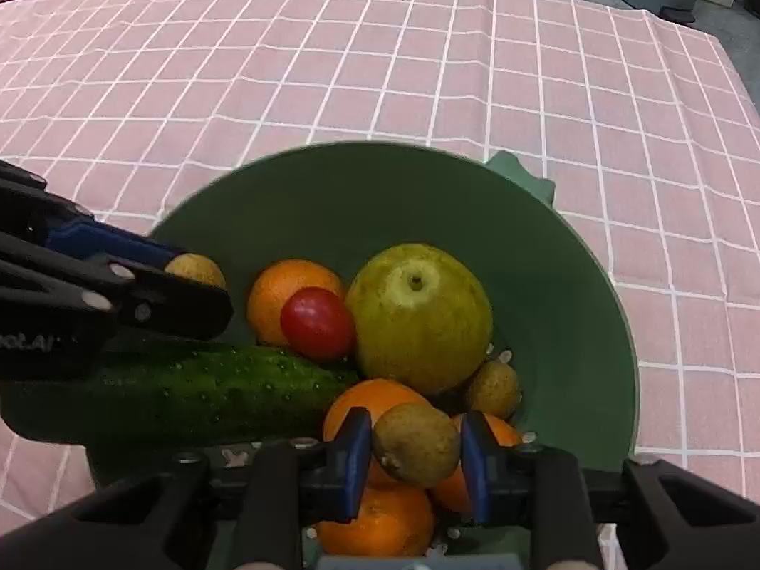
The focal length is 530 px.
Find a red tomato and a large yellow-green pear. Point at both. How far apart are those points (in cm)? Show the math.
Red tomato: at (317, 323), depth ~ 18.1 cm
Large yellow-green pear: at (419, 315), depth ~ 17.4 cm
Offset in the image plane ~ 3.5 cm
Depth offset = 18.1 - 17.4 = 0.7 cm
Total distance = sqrt(offset in the image plane**2 + depth offset**2) = sqrt(3.5**2 + 0.7**2) = 3.6 cm
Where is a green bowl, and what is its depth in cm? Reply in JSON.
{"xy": [568, 273], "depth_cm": 18.9}
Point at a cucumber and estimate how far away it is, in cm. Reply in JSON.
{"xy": [198, 397], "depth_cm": 14.4}
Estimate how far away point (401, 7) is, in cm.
38.7
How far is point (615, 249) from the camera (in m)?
0.27
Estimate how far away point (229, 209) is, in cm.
20.0
